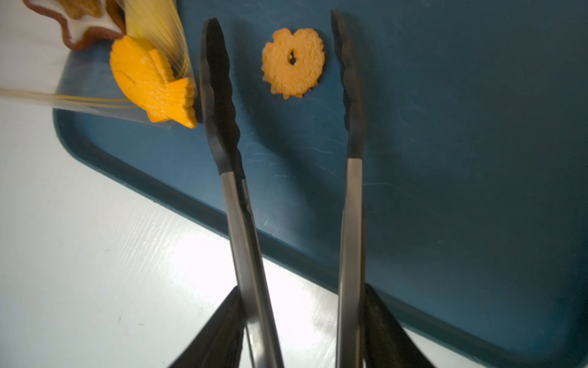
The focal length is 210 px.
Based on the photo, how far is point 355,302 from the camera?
0.08 m

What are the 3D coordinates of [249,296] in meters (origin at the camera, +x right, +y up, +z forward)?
(-0.019, -0.042, 0.080)

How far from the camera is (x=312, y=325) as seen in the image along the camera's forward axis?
14.7cm

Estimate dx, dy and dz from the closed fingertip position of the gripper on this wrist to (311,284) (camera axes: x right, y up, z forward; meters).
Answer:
(0.009, -0.018, 0.051)

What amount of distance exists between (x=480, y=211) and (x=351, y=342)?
12.3cm

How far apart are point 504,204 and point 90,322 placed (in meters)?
0.31

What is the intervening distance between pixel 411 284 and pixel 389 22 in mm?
164

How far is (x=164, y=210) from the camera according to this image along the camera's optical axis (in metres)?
0.15

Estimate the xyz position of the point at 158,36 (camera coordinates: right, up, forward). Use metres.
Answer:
(-0.091, 0.087, 0.133)

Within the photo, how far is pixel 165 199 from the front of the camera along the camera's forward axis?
14.7 centimetres

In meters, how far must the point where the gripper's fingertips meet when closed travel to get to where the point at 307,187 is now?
0.07

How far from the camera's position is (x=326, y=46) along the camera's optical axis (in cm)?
14.0

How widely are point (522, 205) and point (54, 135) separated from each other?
1.107 ft

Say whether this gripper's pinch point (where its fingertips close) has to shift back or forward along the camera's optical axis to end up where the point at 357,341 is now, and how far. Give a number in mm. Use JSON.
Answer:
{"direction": "back", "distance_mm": 20}

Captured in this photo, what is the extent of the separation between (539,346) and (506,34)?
7.56 inches

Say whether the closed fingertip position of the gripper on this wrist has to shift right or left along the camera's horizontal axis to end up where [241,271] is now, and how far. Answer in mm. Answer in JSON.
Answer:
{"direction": "left", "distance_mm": 23}

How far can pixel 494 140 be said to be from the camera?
13.5 cm

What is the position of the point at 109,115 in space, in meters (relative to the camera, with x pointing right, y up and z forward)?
(-0.138, 0.044, 0.150)

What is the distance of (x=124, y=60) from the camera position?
0.418 feet

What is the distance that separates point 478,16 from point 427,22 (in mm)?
33

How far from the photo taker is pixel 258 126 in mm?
143

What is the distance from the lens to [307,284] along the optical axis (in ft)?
0.48
